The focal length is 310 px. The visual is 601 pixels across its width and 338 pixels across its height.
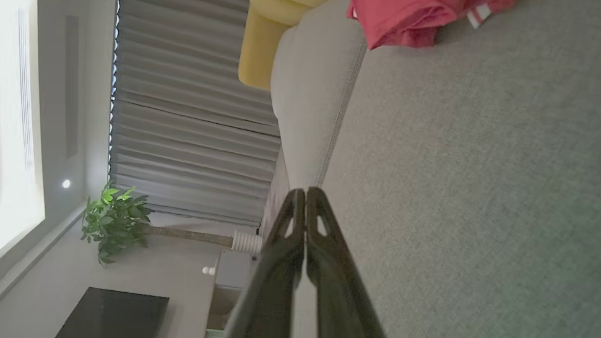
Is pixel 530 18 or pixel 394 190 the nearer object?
pixel 530 18

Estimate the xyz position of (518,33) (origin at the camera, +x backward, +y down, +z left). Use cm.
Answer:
(-15.2, -6.9, -11.1)

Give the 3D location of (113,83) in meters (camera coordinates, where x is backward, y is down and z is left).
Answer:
(-3.413, -0.956, 2.096)

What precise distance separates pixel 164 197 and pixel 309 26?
3.578 m

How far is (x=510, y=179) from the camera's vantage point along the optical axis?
0.461ft

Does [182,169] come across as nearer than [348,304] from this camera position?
No

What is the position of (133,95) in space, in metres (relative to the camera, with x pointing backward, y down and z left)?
(-3.486, -0.839, 1.909)

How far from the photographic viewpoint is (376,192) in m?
0.254

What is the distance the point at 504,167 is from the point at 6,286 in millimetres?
3588

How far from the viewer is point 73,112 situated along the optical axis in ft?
10.765

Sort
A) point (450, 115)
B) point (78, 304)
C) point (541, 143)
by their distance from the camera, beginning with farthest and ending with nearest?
point (78, 304), point (450, 115), point (541, 143)

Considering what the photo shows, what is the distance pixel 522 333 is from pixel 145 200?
3.611 m

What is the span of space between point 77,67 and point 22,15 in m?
0.779

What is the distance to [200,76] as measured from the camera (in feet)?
11.433

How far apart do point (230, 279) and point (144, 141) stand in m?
2.034

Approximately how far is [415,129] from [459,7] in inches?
3.35

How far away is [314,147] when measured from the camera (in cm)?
65.2

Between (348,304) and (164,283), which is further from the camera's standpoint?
(164,283)

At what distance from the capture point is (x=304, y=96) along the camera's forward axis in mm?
783

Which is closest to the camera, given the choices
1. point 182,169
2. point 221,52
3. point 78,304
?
point 78,304

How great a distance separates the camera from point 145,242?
3484 millimetres

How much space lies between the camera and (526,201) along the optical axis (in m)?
0.132

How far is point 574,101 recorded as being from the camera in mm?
120
